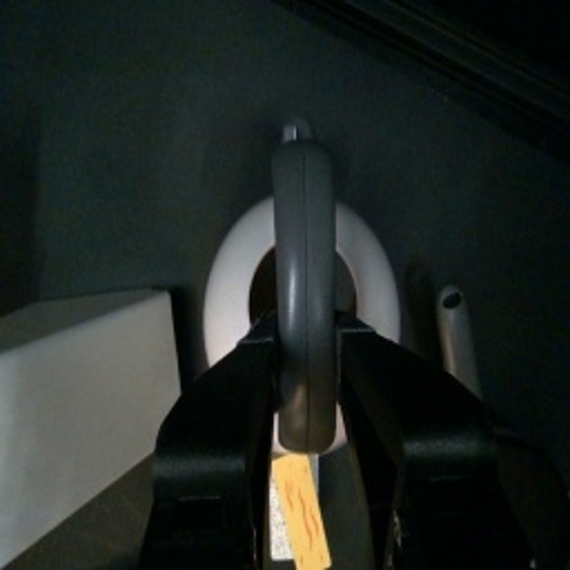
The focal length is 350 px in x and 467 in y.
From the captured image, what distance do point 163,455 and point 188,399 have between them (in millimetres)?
13

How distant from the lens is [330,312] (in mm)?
120

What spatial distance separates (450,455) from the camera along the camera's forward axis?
71mm

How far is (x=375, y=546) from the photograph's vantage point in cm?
10.1

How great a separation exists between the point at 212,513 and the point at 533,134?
24.7 centimetres

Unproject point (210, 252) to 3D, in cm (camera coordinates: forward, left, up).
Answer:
(23.1, 5.0, 1.5)

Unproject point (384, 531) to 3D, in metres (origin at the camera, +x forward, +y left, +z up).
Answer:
(0.099, -0.028, -0.053)

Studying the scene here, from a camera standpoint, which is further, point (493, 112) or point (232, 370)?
point (493, 112)

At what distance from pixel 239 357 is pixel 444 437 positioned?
5.6cm

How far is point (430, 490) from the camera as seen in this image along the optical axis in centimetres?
7.0

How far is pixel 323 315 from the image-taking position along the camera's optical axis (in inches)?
4.67

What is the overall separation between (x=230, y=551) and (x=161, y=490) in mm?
17

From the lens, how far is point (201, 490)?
7.0 centimetres

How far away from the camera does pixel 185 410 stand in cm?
7.9

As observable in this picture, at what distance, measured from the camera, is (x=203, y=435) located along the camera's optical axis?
7.3cm

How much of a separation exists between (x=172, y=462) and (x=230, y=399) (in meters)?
0.017

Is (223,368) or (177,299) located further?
(177,299)

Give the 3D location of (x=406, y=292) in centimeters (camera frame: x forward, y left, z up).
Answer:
(22.7, -7.8, -0.5)

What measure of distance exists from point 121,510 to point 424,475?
0.255m

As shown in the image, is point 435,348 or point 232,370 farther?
point 435,348

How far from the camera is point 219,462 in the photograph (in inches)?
2.77
